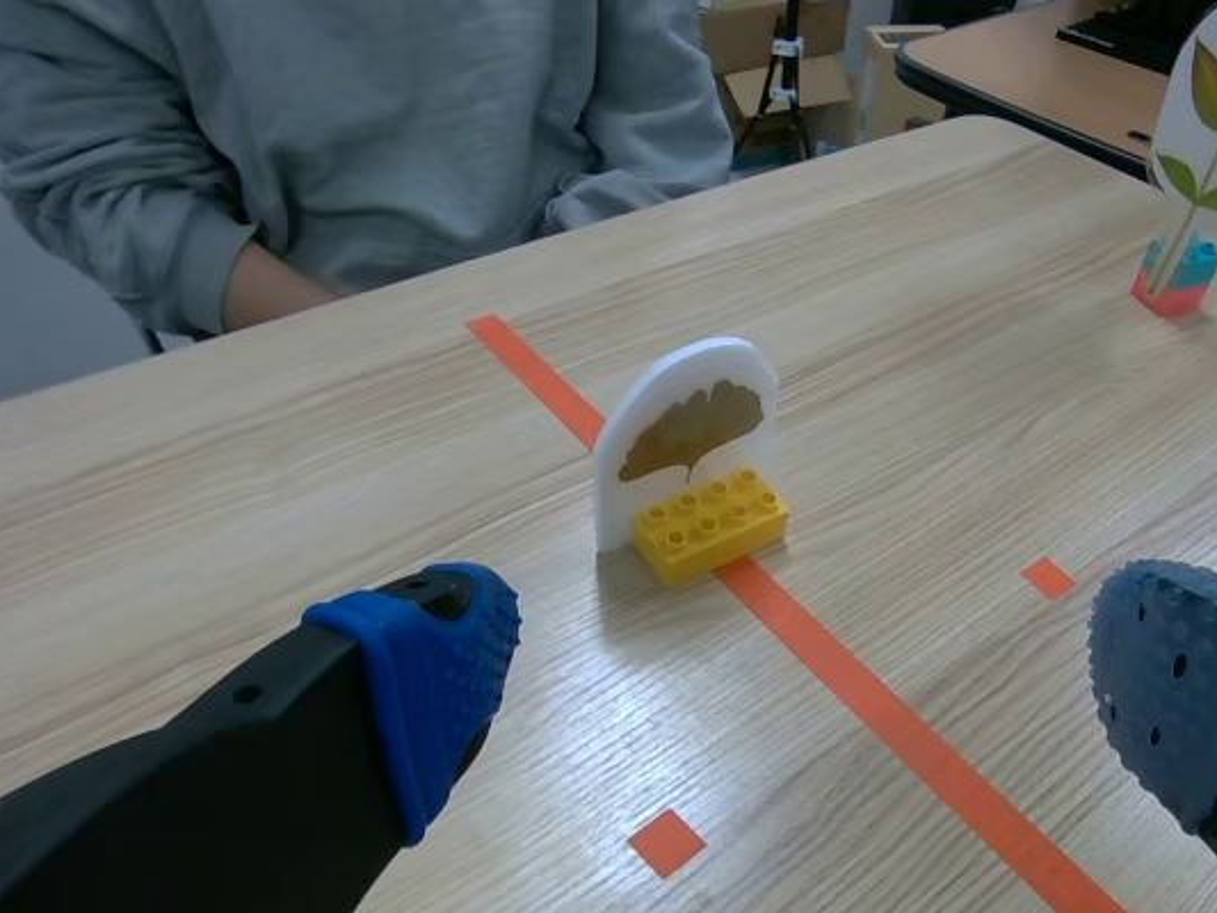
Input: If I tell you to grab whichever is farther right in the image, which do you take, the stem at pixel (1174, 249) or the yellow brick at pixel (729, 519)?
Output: the stem
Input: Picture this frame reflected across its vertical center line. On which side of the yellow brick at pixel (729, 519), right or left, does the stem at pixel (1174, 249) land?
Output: left
